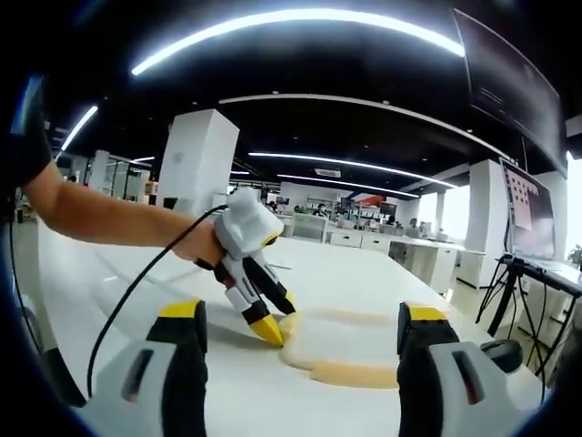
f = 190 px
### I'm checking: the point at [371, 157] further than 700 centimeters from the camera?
Nope.

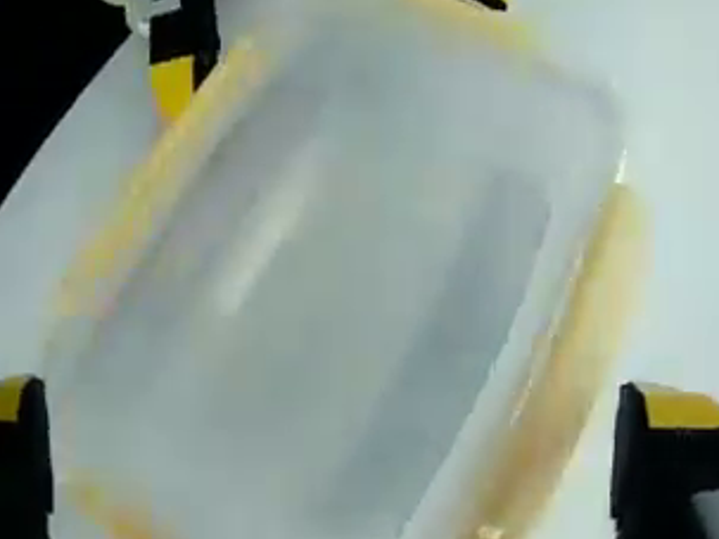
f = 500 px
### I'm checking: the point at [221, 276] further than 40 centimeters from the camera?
Nope.

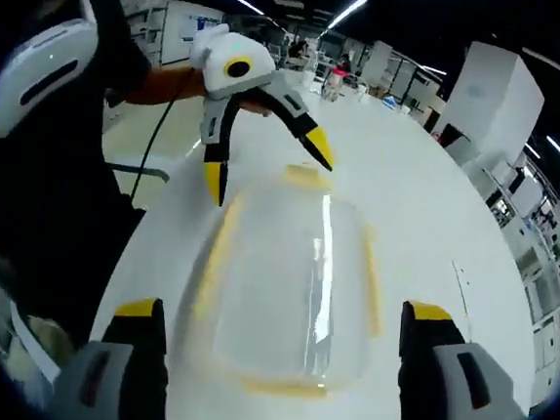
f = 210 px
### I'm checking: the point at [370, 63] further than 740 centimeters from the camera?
Nope.

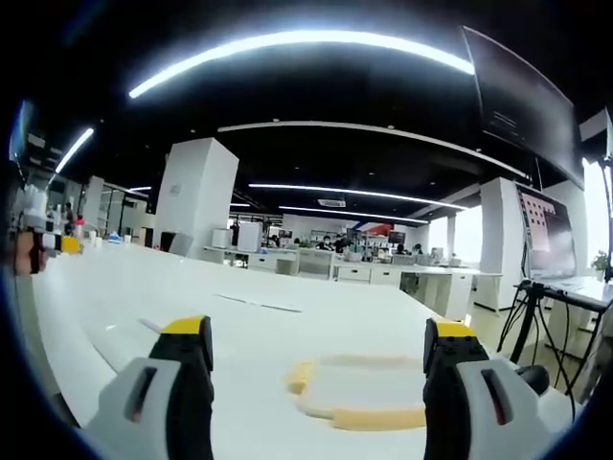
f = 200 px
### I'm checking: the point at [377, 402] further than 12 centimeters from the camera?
Yep.

